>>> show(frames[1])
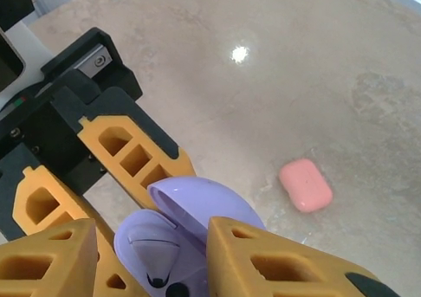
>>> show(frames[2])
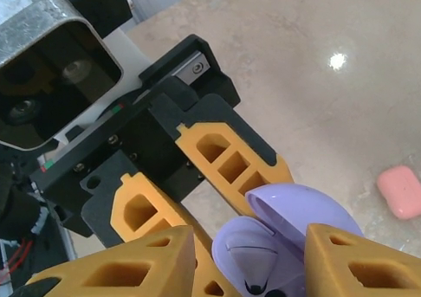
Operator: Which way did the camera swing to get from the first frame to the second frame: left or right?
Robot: Left
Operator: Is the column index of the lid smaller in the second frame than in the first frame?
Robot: No
